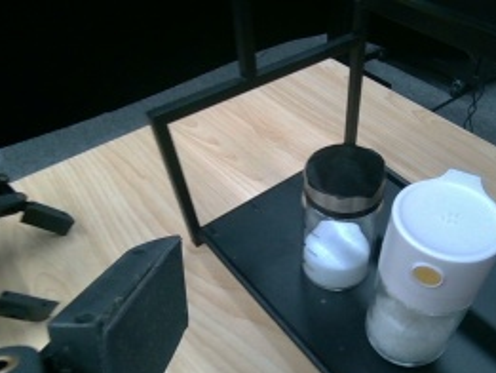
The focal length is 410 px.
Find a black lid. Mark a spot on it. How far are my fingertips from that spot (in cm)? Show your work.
Where the fingertips would meet: at (335, 260), depth ~ 11.2 cm
Black lid: at (344, 170), depth ~ 27.4 cm
Ahead = object depth - fingertip depth = 27.4 - 11.2 = 16.2 cm
Right of the fingertips ~ 1.9 cm
Down from the fingertips ~ -4.7 cm
Straight-line distance = sqrt(ahead**2 + right**2 + down**2) = sqrt(16.2**2 + 1.9**2 + (-4.7)**2) = 17.0 cm
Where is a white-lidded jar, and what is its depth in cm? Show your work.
Pixel: (445, 240)
Opposite edges: (384, 241), (476, 292)
Size in the image = sqrt((476 - 384)**2 + (292 - 241)**2) = 105 px
Physical size ~ 5.4 cm
Depth = focal length * physical size / size in the image = 410 * 5.4 / 105 = 21.1 cm
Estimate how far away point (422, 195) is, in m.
0.225
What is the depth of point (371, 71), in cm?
184.4
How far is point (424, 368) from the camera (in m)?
0.293
